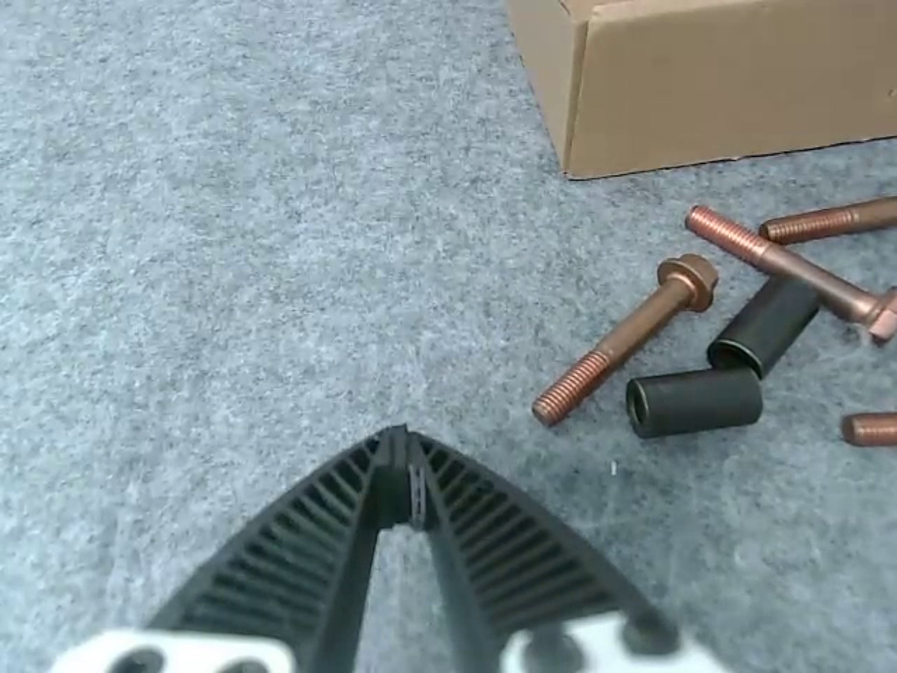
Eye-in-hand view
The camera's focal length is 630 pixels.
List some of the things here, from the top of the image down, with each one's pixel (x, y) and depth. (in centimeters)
cardboard box: [620, 86], 20.9 cm
copper bolt: [876, 213], 21.8 cm
copper bolt: [688, 282], 20.2 cm
copper bolt: [848, 302], 19.8 cm
black cylinder: [761, 332], 18.9 cm
black cylinder: [712, 398], 17.9 cm
copper bolt: [858, 429], 18.1 cm

